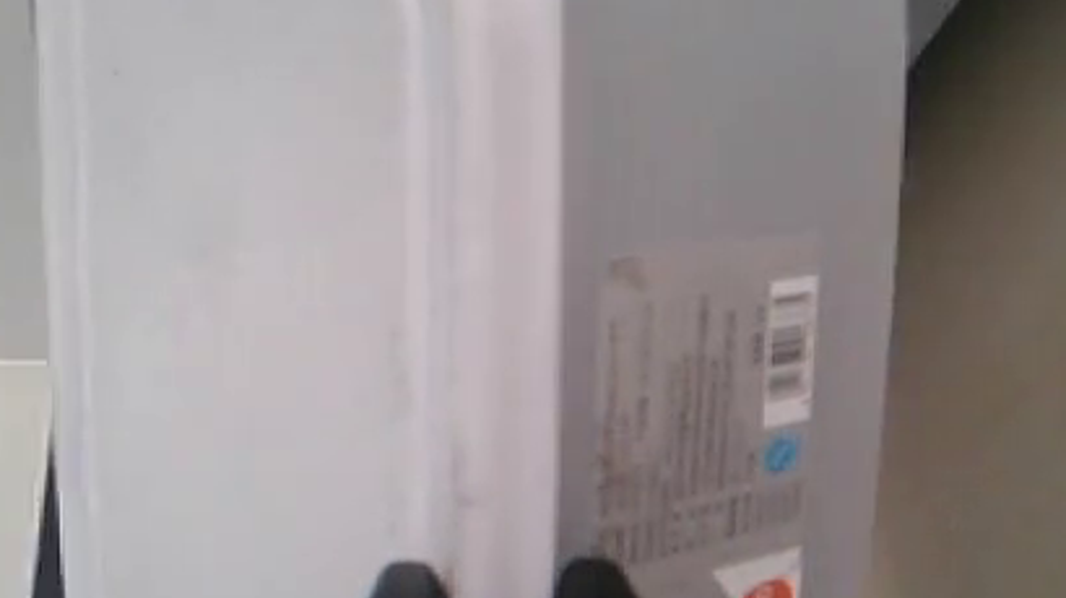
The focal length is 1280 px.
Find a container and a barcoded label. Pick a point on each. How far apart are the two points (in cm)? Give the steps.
Container: pixel (471, 172), depth ≈ 11.0 cm
Barcoded label: pixel (791, 328), depth ≈ 14.2 cm
Gap across the image ≈ 3.7 cm
Depth gap = 14.2 - 11.0 = 3.2 cm
Total distance = √(gap across the image² + depth gap²) = √(3.7² + 3.2²) = 4.9 cm
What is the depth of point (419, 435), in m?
0.121
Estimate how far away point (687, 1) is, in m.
0.124
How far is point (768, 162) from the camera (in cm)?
13.6
